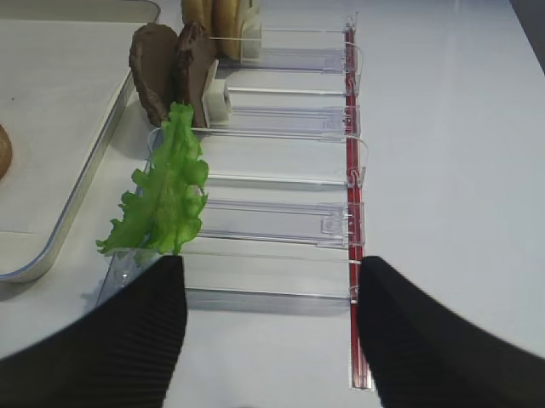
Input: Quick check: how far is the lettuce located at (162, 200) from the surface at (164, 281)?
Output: About 6.5 inches, straight-line.
